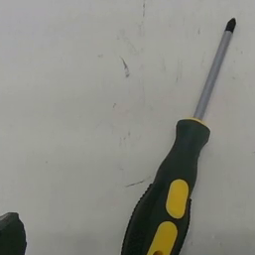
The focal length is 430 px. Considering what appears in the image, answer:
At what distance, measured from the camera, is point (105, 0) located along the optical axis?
26.9 cm

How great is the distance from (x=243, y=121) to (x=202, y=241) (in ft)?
0.221

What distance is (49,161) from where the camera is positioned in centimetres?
22.7

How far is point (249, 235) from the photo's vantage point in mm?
197

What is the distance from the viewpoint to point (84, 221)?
0.689 ft

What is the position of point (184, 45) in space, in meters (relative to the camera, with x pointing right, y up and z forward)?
(0.033, 0.046, 0.248)

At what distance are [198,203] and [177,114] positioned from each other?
0.050 metres

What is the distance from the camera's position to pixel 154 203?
187 mm

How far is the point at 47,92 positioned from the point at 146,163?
71 mm

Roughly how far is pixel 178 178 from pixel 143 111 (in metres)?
0.052

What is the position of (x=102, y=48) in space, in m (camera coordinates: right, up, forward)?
(-0.014, 0.045, 0.254)

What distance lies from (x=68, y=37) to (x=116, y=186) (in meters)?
0.097

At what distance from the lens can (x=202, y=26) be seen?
253mm

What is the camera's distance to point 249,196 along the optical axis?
206mm

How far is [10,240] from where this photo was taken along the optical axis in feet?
0.439

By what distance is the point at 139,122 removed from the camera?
0.755 feet

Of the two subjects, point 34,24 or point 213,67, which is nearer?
point 213,67

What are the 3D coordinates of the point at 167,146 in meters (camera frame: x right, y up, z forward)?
(0.021, -0.010, 0.222)

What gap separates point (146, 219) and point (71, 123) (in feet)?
0.252
